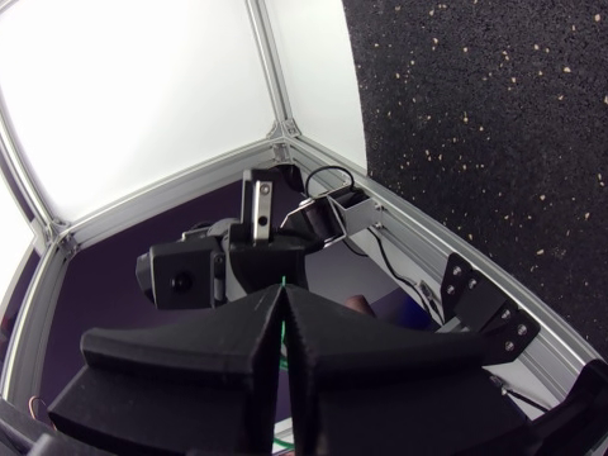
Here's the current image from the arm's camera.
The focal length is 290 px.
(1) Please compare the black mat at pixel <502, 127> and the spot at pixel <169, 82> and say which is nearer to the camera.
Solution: the black mat at pixel <502, 127>
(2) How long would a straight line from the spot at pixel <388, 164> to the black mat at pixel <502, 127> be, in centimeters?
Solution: 22.4 cm
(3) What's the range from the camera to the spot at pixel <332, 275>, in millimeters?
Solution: 1743 mm
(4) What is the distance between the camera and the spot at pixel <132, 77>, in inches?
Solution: 21.5 in
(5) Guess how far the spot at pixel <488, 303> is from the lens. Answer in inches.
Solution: 10.6 in
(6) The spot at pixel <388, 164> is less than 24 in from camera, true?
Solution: yes
